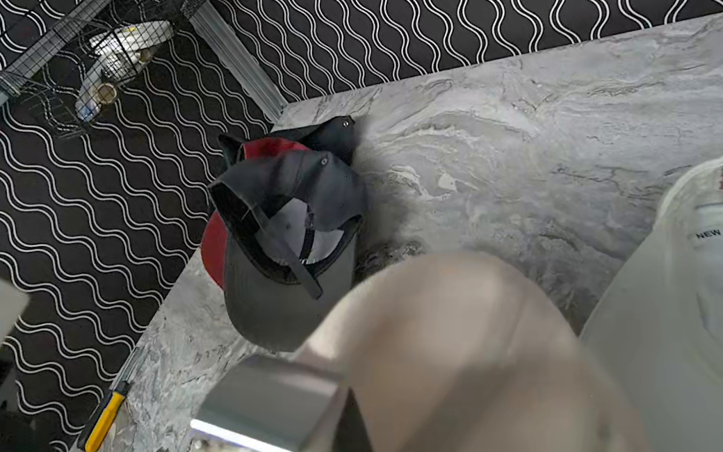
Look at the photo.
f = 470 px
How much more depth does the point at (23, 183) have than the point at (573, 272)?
Roughly 23.3 centimetres
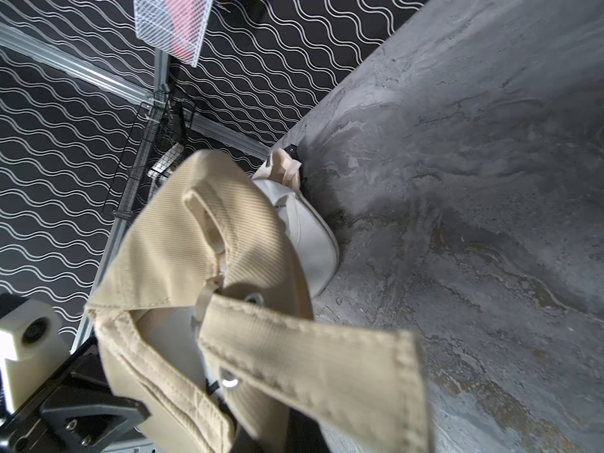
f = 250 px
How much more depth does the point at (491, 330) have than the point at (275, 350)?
Roughly 17.3 centimetres
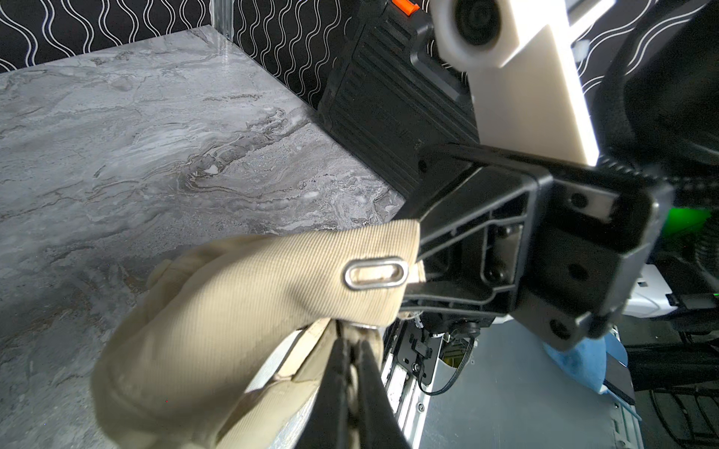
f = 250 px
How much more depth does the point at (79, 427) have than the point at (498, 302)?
Roughly 12.3 centimetres
